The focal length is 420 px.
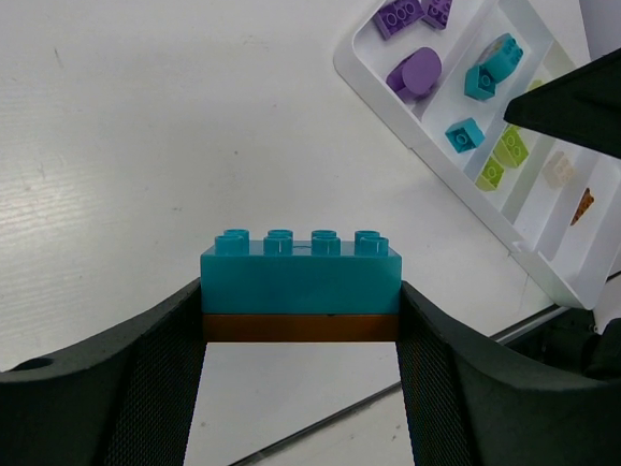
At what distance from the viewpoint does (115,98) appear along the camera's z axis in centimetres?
36.1

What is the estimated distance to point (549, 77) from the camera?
0.596 metres

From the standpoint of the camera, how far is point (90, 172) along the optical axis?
13.80 inches

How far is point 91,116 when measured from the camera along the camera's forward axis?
1.158ft

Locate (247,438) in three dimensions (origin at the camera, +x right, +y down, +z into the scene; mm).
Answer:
(-59, 194, 393)

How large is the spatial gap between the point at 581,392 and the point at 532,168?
22.76 inches

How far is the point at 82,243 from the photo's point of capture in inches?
13.60

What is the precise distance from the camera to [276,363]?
16.11 inches

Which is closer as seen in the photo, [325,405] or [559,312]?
[325,405]

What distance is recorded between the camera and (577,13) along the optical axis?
63.5 cm

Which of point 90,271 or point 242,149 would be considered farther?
point 242,149

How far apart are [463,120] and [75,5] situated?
40.5cm

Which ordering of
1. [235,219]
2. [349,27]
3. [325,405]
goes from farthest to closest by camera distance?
[349,27]
[325,405]
[235,219]

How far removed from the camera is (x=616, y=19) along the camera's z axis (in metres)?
0.626

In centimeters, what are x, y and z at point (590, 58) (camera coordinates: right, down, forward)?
(44.2, -27.6, 64.9)

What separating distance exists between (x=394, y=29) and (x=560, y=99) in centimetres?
29.2

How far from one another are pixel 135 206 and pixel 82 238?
0.161 feet

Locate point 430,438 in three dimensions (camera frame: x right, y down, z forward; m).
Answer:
(0.028, 0.048, 0.096)

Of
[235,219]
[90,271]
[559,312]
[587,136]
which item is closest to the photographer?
[587,136]

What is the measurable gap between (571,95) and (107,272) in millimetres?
351

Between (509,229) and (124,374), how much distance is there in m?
0.508

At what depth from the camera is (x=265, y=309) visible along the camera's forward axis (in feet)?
0.447

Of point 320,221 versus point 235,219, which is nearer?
point 235,219
